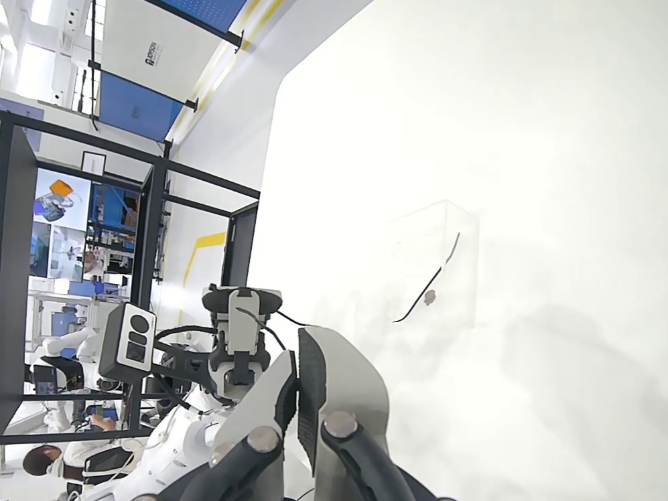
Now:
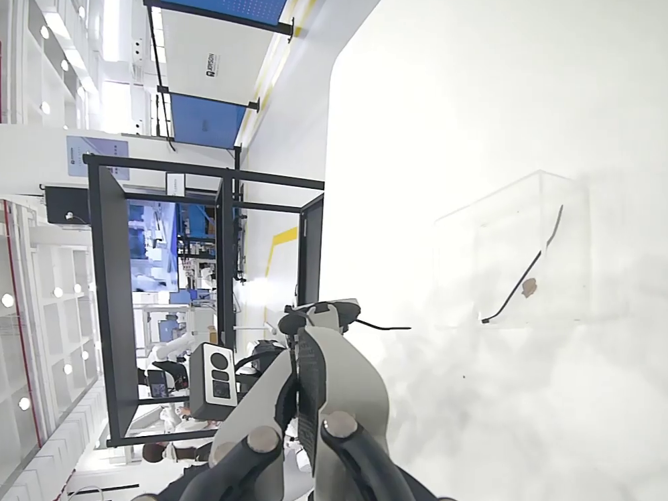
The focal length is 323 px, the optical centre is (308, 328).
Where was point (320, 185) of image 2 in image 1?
[255, 194]
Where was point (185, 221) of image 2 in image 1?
[99, 206]
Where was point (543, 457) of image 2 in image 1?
[432, 437]
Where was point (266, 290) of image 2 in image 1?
[183, 293]
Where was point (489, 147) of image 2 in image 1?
[409, 179]
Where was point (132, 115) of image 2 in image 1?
[52, 85]
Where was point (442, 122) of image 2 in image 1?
[374, 152]
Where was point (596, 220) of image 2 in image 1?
[482, 246]
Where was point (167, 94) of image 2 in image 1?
[98, 72]
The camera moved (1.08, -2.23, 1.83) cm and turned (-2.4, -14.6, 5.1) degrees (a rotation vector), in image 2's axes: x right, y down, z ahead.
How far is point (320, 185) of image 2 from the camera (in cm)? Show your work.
Match in image 1: (255, 194)
Lens distortion: small
Corrected for the turn = (255, 194) rotated by (2.4, 14.6, -5.1) degrees = (325, 181)
Shift in x = 325 - 320 = 5 px, too small to triangulate
Depth by eye ≈ 92.6 cm
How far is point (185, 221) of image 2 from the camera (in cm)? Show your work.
Match in image 1: (99, 206)
Lens distortion: small
Corrected for the turn = (99, 206) rotated by (2.4, 14.6, -5.1) degrees = (190, 220)
Shift in x = 190 - 185 = 5 px, too small to triangulate
Depth by eye ≈ 371.2 cm
